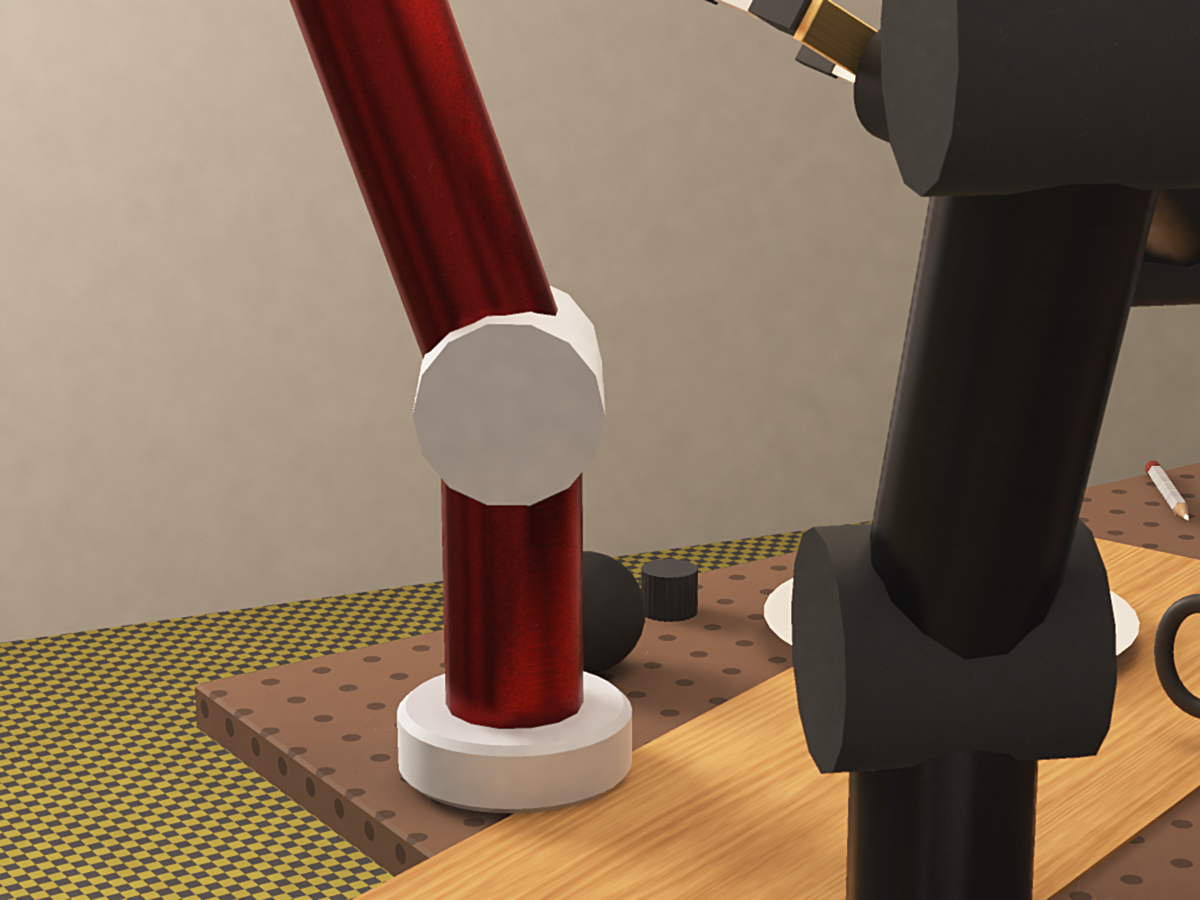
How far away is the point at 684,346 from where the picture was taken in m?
4.249

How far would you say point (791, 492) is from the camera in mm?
4397

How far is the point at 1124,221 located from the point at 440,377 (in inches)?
18.36

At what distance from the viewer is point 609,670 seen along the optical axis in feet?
4.843

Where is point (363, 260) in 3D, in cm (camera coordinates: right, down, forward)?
(-35.1, -28.1, 400.0)

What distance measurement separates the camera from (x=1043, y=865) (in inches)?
48.51

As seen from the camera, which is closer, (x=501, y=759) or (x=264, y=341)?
(x=501, y=759)

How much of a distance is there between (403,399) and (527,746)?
9.270ft

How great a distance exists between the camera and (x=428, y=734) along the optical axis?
4.250 feet

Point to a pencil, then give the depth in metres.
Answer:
[1167,489], 1.758 metres

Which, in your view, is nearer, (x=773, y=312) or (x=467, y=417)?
(x=467, y=417)

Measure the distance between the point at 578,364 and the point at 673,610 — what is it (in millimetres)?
345

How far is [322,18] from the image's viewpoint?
1207 millimetres

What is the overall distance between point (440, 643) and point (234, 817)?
74.61 inches

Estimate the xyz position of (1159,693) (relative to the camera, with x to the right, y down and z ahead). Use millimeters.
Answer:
(298, 130, 1434)

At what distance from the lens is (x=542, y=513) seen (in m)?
1.272

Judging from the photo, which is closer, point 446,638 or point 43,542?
point 446,638

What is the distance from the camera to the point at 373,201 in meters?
1.238
